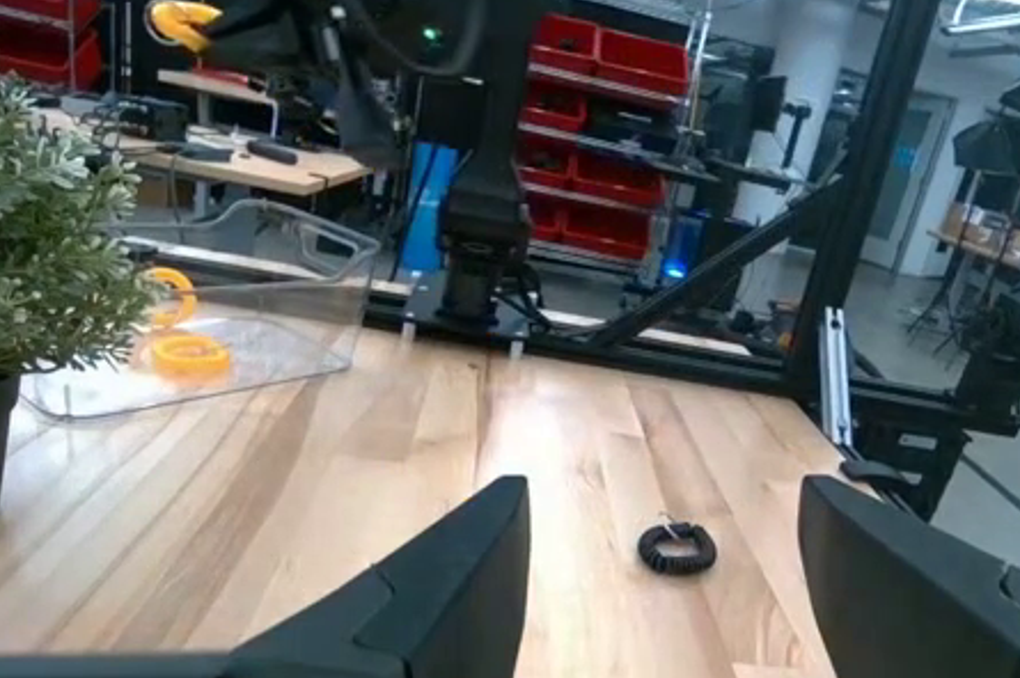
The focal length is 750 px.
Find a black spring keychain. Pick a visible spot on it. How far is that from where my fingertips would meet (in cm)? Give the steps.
Where the fingertips would meet: at (671, 513), depth: about 11.0 cm
Black spring keychain: at (670, 534), depth: about 47.6 cm
Forward = object depth - fingertip depth = 47.6 - 11.0 = 36.6 cm
Right of the fingertips: about 3.4 cm
Down from the fingertips: about 7.8 cm
Total distance = sqrt(forward^2 + right^2 + down^2) = sqrt(36.6^2 + 3.4^2 + 7.8^2) = 37.6 cm
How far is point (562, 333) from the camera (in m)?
0.79
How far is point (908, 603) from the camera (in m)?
0.07
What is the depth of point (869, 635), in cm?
8.4
